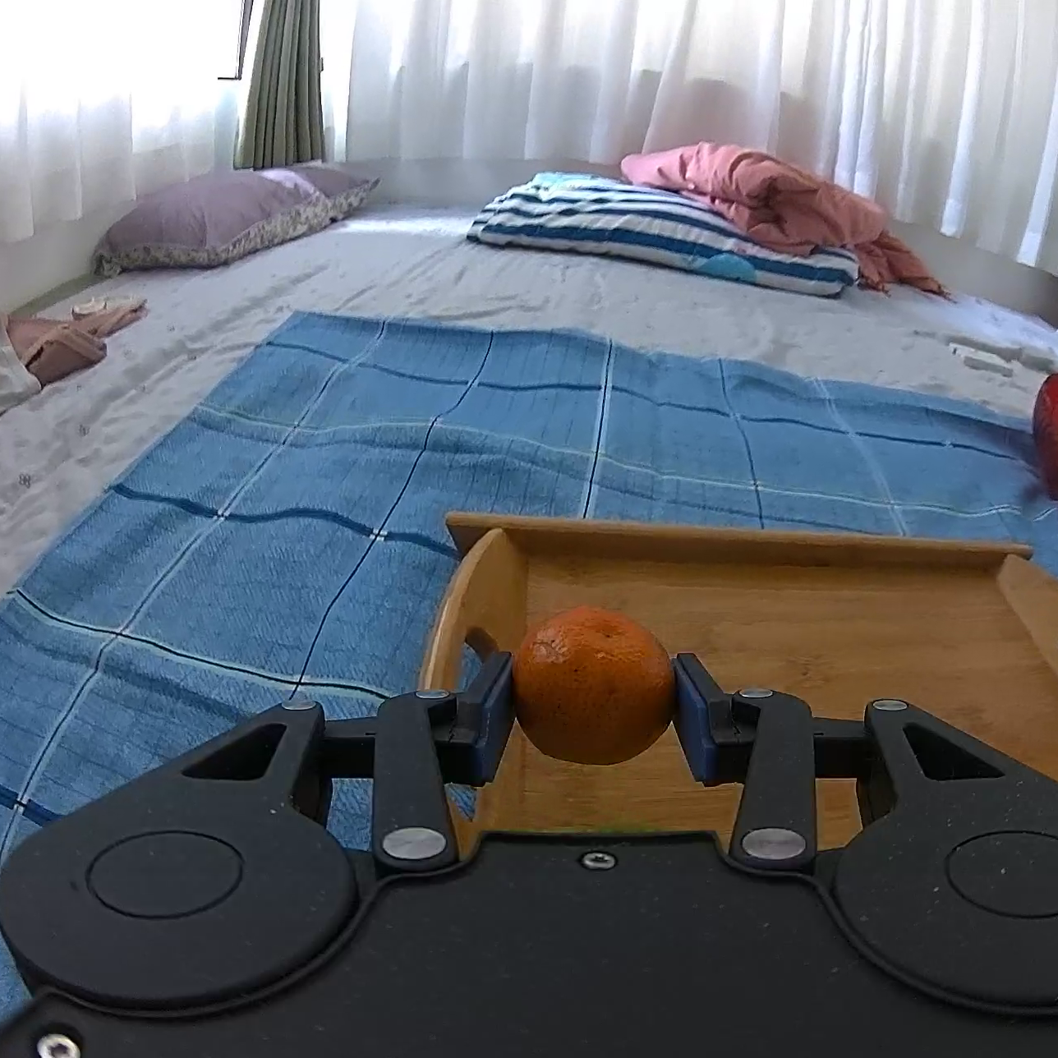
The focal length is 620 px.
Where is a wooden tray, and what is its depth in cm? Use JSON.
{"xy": [839, 621], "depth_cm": 29.6}
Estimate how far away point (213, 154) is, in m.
1.040
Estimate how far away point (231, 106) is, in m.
1.060
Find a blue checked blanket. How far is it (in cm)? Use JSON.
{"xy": [273, 546], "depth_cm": 29.3}
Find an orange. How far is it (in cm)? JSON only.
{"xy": [593, 676], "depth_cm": 12.6}
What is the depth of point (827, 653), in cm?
27.8
